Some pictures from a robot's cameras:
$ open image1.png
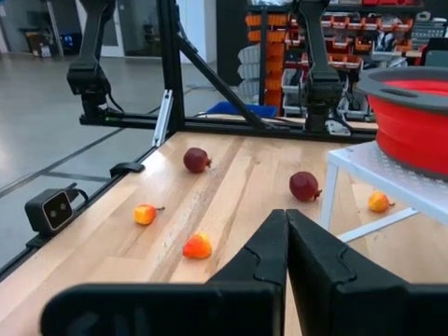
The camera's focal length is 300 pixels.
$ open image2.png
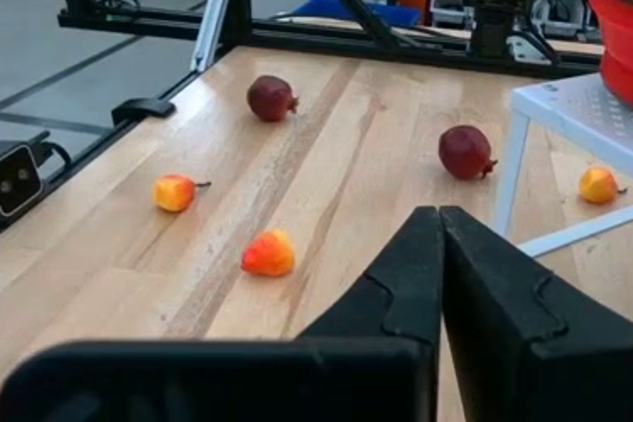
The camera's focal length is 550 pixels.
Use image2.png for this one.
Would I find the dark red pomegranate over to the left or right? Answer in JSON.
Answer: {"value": "right"}
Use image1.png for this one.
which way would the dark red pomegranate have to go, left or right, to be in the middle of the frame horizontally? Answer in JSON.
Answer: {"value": "left"}
